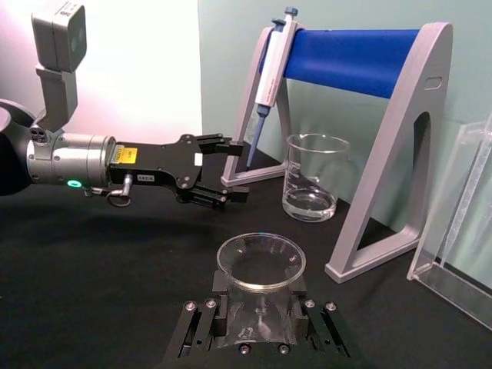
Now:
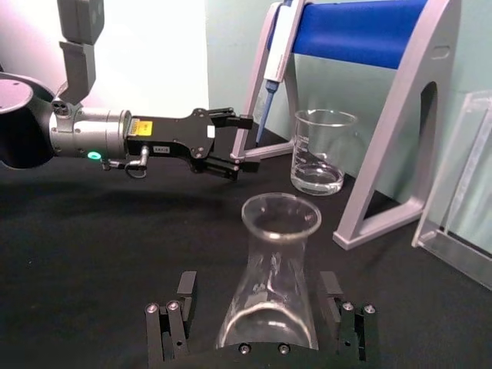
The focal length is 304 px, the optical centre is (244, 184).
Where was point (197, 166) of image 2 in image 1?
[183, 196]
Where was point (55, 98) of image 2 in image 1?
[33, 125]
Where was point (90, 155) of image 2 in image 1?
[70, 183]
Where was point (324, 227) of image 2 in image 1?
[316, 257]
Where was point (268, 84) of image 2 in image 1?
[259, 108]
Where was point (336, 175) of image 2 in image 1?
[329, 201]
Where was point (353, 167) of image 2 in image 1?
[346, 192]
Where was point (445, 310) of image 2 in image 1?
[444, 354]
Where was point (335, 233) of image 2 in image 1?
[327, 265]
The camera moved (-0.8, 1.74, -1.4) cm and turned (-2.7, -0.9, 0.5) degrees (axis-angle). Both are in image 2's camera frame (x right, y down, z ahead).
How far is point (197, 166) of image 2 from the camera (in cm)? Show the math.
Same point in image 1: (183, 196)
Lens distortion: small
With the camera's turn undone = (183, 196) rotated by (2.7, 0.9, -0.5) degrees = (188, 182)
Disparity in y = 182 - 166 = 16 px
Pixels from centre = 182 - 184 = -2 px
Depth = (focal length * move down - pixels from centre * move ahead) / disparity = (304 * 1.74 - (-2) * (-1.4)) / 16 = (528.96 - 2.8) / 16 = 526.16 / 16 = 32.9 cm
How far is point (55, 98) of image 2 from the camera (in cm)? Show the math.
Same point in image 1: (33, 125)
Lens distortion: small
With the camera's turn undone = (33, 125) rotated by (2.7, 0.9, -0.5) degrees = (37, 113)
Disparity in x = 37 - 55 = -18 px
Pixels from centre = 37 - 244 = -207 px
Depth = (focal length * move right - pixels from centre * move ahead) / disparity = (304 * (-0.8) - (-207) * (-1.4)) / (-18) = (-243.2 - 289.8) / (-18) = -533 / (-18) = 29.6 cm
